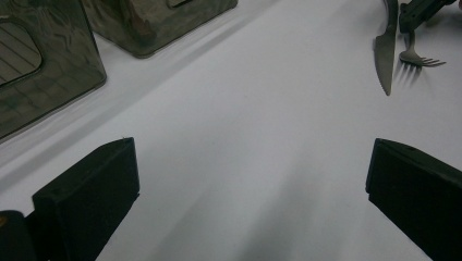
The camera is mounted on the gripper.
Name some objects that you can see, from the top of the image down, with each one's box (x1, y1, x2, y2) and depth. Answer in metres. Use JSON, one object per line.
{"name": "dark translucent plastic tray", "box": [0, 0, 106, 138], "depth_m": 0.136}
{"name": "dark translucent plastic tray", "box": [83, 0, 238, 58], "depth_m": 0.180}

